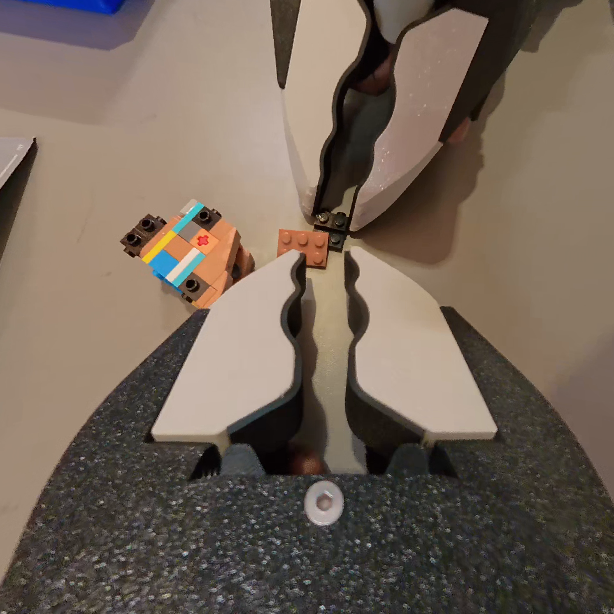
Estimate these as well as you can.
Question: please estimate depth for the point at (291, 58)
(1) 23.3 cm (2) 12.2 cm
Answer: 2

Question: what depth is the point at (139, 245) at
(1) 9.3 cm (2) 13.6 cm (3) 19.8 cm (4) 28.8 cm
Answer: 2

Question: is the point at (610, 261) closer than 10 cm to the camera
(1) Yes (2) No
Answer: 2

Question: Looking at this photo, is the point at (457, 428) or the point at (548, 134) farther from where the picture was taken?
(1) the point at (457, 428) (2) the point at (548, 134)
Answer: 2

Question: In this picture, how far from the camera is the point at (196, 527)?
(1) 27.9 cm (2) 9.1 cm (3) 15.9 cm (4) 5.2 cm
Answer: 4

